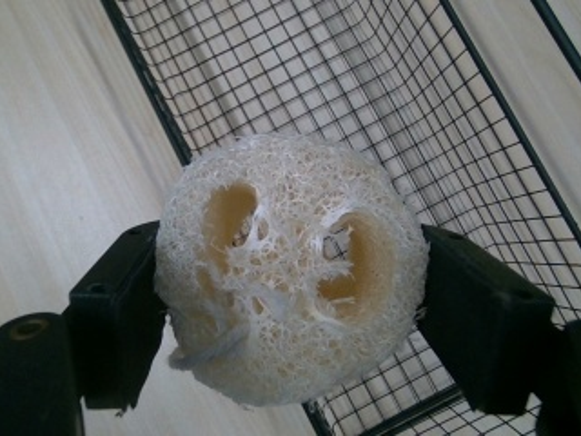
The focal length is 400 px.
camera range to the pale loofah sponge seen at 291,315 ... 7.8 centimetres
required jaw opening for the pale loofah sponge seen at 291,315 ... 5.7 centimetres
